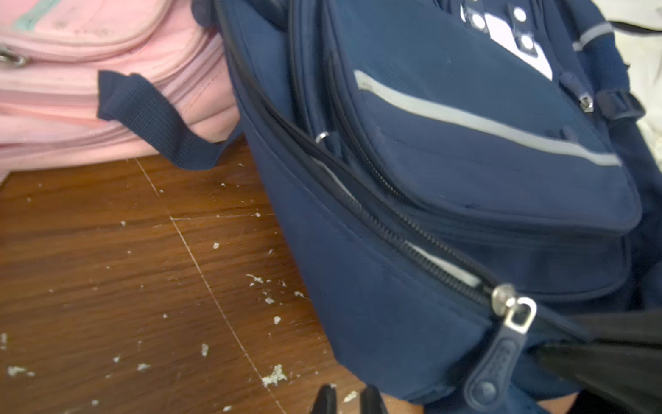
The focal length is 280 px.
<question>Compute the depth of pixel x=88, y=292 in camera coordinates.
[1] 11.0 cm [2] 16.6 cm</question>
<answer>[2]</answer>
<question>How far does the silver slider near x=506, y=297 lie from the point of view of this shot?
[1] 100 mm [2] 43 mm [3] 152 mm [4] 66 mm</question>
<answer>[1]</answer>
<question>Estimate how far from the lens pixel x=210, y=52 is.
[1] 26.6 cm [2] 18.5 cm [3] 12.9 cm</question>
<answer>[2]</answer>
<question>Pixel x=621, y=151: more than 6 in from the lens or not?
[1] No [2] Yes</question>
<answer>[2]</answer>
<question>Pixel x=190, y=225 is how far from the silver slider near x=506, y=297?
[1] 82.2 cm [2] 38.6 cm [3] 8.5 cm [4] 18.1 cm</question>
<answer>[4]</answer>
